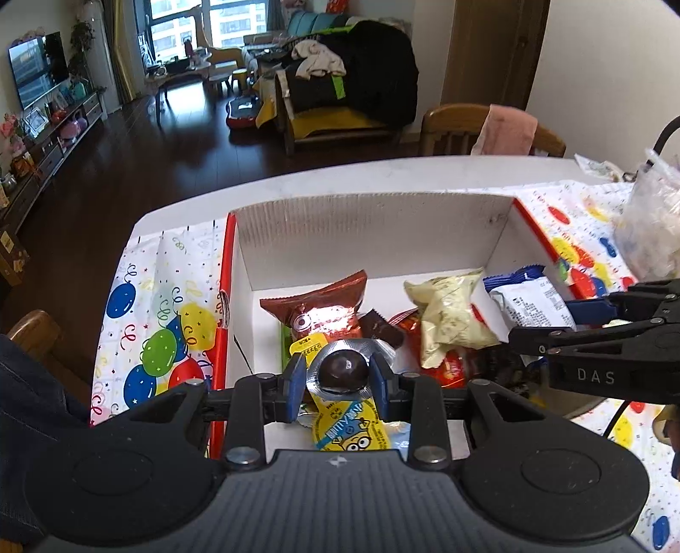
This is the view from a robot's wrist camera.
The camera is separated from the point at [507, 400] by 3 in.
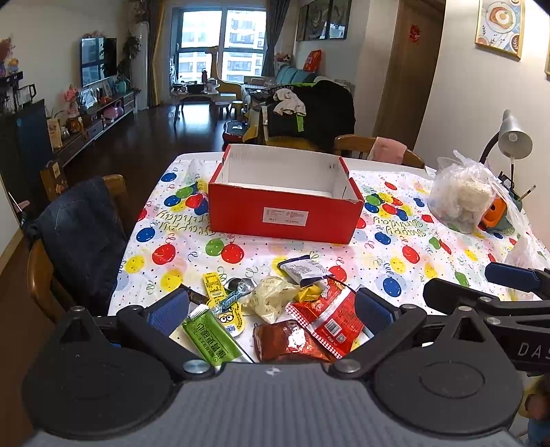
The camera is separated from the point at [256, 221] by 19 in.
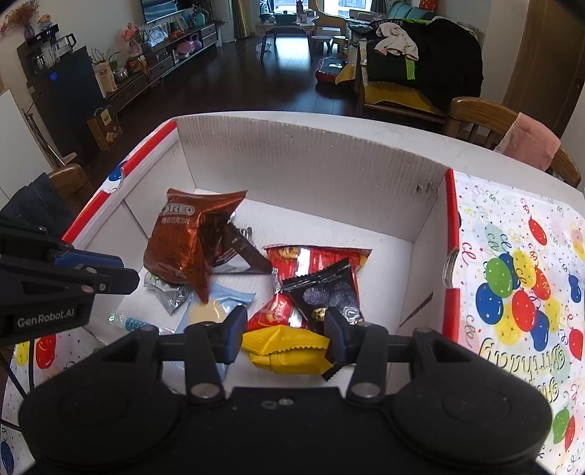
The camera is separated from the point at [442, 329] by 5 in.
